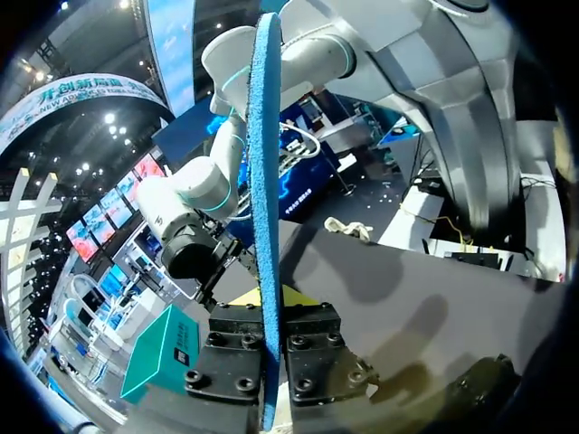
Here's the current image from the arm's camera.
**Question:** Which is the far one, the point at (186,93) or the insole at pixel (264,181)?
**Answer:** The point at (186,93), I'd say.

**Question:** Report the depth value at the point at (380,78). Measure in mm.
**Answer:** Its depth is about 300 mm.

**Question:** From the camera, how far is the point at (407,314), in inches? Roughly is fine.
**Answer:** Around 9 in.

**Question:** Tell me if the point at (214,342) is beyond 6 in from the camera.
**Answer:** no

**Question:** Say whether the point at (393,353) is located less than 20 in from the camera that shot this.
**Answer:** yes

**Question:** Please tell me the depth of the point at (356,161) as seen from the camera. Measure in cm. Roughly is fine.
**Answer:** Looks like 300 cm.

